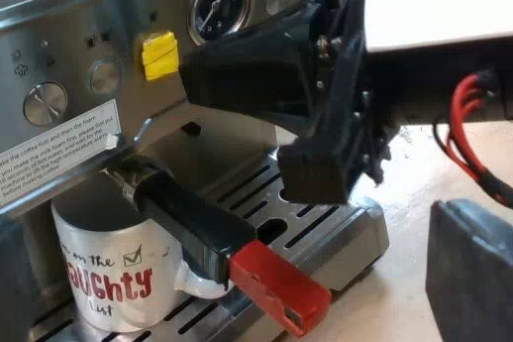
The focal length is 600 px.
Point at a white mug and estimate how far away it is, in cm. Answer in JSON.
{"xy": [129, 272], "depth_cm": 38.5}
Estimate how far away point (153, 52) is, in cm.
29.0
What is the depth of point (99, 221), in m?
0.373
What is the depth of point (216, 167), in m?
0.528
